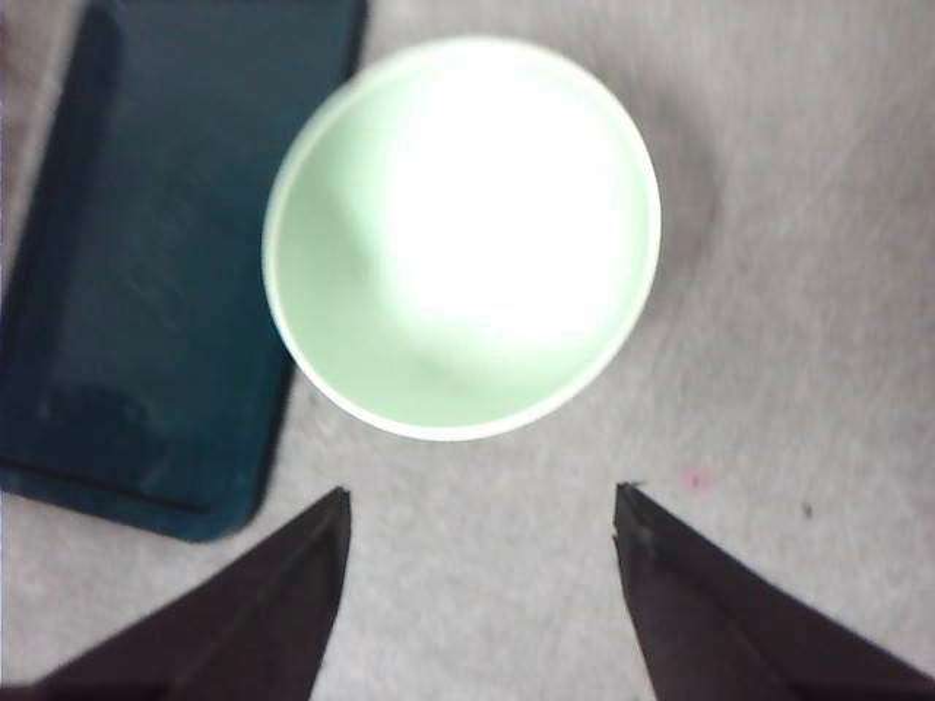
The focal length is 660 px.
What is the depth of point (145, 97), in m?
0.321
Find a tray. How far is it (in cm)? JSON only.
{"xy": [161, 249], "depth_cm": 30.7}
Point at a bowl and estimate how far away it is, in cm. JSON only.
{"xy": [459, 232], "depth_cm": 27.9}
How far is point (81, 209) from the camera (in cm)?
32.2
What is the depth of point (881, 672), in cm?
6.8
